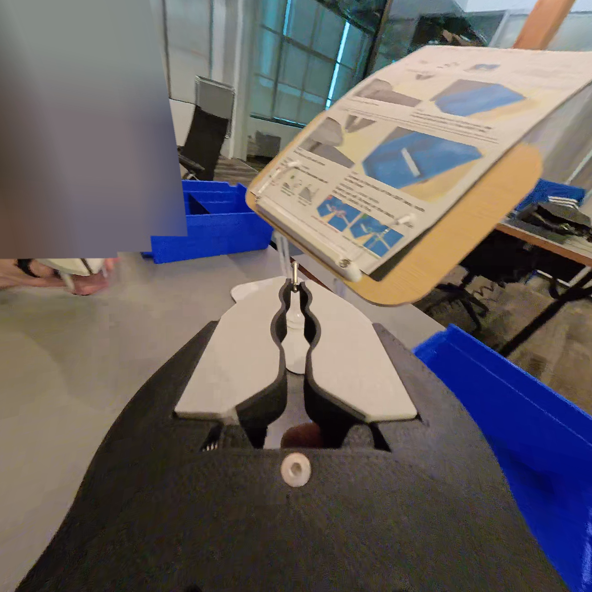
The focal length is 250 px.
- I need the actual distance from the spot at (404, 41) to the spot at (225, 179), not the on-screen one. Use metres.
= 3.286
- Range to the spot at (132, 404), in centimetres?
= 6.6
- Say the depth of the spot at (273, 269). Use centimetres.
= 56.9
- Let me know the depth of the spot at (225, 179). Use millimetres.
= 3865
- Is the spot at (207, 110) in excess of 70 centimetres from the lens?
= Yes.
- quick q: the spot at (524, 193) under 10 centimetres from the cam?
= No.
